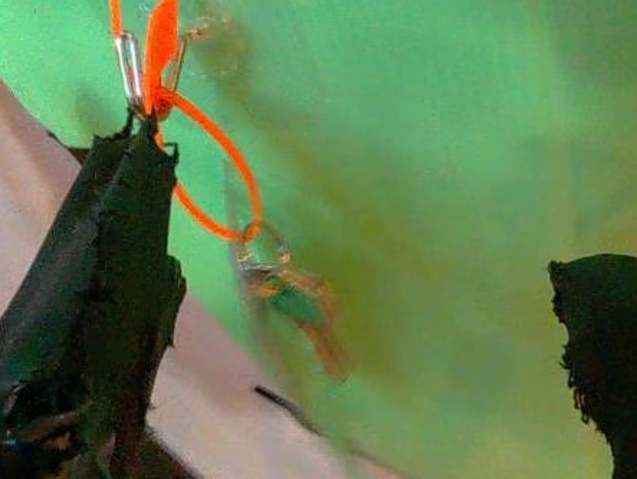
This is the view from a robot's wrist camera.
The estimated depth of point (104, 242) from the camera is 2.6 inches.
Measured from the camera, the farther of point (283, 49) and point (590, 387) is point (283, 49).
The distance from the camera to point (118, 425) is 2.6 inches.
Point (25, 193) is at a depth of 10.9 inches.
